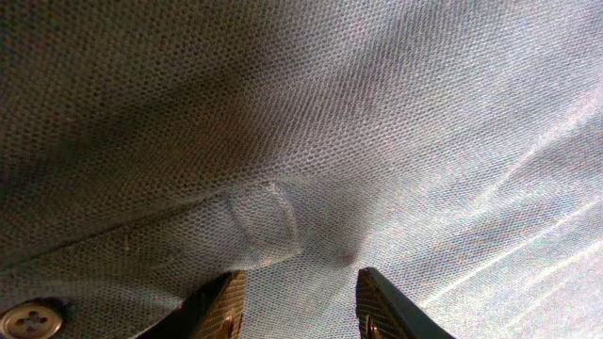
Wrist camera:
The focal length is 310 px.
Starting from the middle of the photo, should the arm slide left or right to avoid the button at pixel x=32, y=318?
right
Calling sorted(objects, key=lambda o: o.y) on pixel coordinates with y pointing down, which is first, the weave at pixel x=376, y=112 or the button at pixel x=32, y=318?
the weave
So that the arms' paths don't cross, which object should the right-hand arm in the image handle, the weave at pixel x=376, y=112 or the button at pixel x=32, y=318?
the weave
